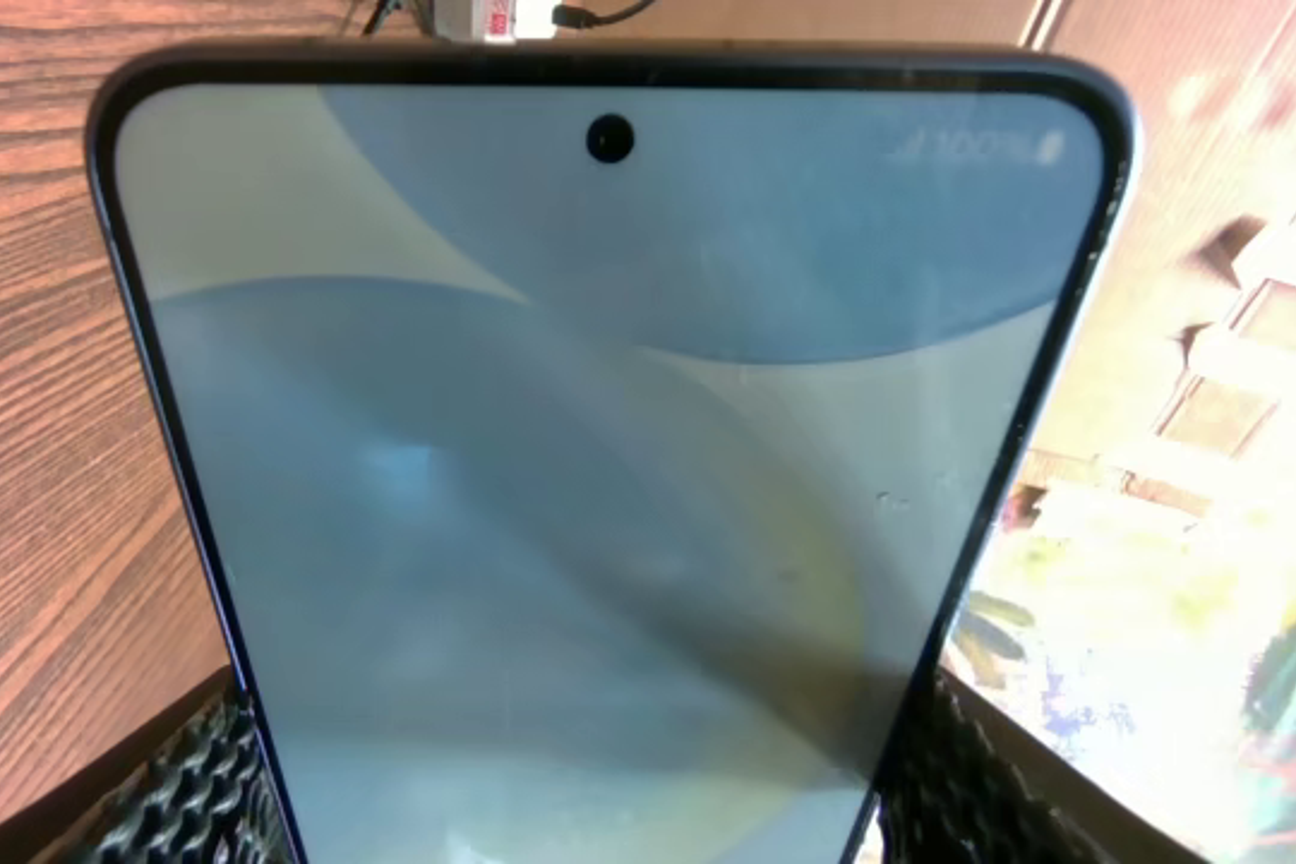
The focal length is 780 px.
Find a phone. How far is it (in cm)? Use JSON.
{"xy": [603, 320], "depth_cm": 6.2}
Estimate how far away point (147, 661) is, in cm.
29.3
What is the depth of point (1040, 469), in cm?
98.3
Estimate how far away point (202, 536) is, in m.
0.073
